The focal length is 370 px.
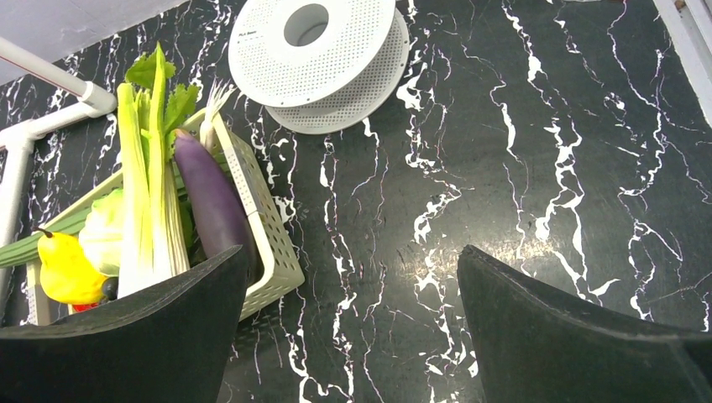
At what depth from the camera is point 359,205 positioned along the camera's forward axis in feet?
1.26

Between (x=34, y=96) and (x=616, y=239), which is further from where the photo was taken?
(x=34, y=96)

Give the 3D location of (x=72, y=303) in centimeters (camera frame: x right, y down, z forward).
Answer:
(-30.0, 10.4, 38.0)

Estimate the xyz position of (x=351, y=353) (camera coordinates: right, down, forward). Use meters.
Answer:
(-0.005, 0.142, 0.348)

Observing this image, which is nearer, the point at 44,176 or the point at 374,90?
the point at 374,90

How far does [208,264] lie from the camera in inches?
4.70

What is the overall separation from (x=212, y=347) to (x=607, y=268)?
30.9 cm

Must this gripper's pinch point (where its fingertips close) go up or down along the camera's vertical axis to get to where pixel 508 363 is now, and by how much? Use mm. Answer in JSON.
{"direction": "down", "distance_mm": 24}

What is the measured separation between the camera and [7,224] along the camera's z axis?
1.869ft

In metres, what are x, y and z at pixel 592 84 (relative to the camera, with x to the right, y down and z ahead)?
(0.219, -0.112, 0.335)

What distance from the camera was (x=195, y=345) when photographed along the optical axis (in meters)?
0.10

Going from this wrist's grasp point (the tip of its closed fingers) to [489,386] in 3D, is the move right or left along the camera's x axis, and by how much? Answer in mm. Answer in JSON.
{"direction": "right", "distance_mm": 43}

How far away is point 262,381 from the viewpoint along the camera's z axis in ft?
1.22

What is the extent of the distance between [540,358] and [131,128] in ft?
1.28

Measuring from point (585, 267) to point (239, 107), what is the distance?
0.43 m

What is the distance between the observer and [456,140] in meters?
0.37

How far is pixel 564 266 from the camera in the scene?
1.000 feet

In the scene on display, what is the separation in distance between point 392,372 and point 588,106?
0.30 metres

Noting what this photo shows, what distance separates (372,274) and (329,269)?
4.7 centimetres

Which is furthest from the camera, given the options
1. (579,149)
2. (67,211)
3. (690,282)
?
(67,211)

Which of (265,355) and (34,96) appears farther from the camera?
(34,96)

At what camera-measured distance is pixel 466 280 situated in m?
0.14

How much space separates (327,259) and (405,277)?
8.6 centimetres

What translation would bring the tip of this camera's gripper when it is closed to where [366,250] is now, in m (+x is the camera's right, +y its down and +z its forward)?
(0.012, 0.027, 0.221)

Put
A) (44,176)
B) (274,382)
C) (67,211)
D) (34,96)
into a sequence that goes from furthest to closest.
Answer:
(34,96) > (44,176) > (67,211) > (274,382)

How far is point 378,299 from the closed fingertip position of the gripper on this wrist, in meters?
0.22

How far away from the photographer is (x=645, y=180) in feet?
0.98
